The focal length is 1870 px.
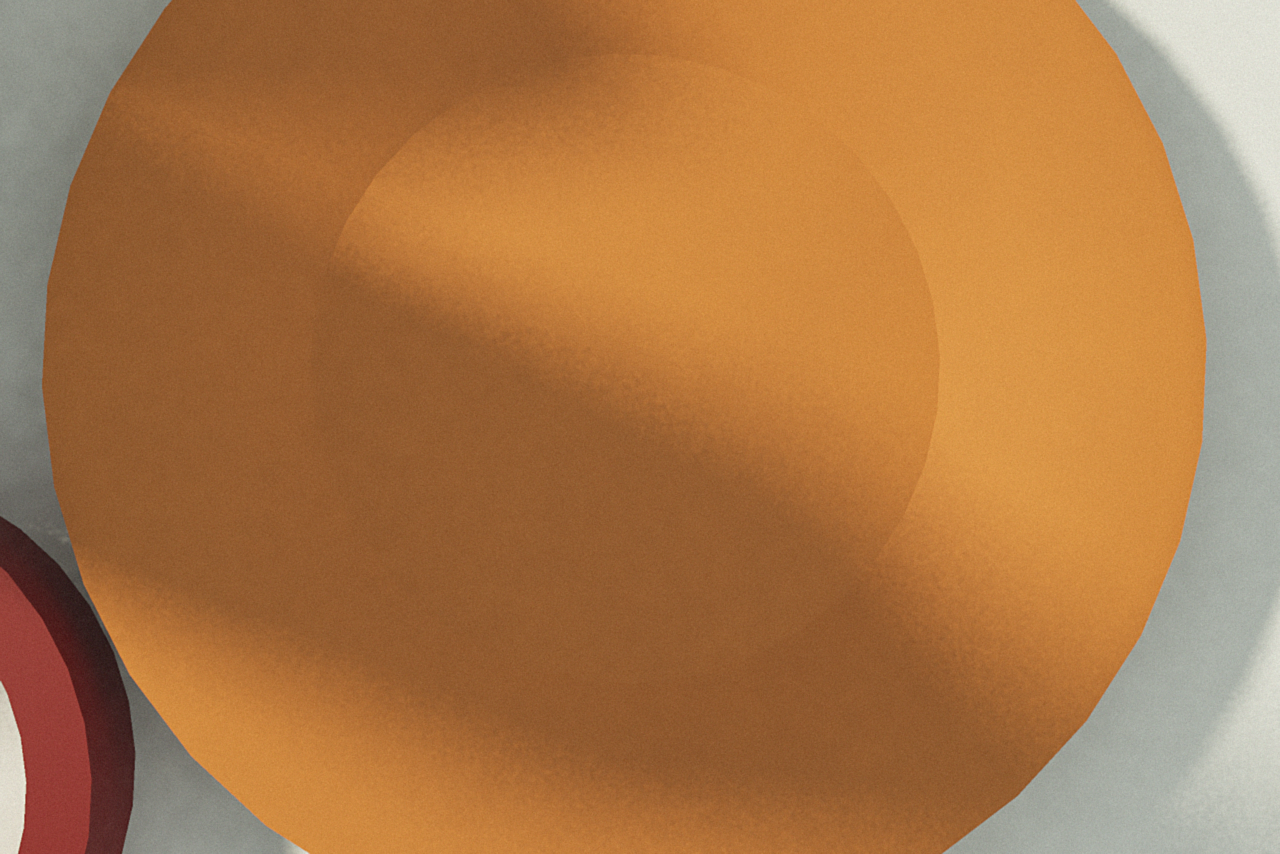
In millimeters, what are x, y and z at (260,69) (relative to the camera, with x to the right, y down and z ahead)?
(-58, -55, 287)

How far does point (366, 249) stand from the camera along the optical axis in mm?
296

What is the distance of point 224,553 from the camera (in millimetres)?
287

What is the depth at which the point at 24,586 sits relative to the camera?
278 millimetres

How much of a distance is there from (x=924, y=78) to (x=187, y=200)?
11.5cm

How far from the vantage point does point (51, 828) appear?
0.275 meters

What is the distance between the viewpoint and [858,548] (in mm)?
295

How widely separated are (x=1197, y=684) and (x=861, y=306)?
0.265 feet

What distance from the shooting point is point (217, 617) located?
28.6 cm

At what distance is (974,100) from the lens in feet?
0.947

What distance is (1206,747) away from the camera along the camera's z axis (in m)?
0.299

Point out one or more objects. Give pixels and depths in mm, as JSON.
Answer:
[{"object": "plate", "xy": [624, 411], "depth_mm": 295}]

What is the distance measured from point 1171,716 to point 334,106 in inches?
6.43

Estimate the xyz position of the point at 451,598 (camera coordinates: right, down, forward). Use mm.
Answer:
(-30, 27, 295)

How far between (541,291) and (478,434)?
25 mm
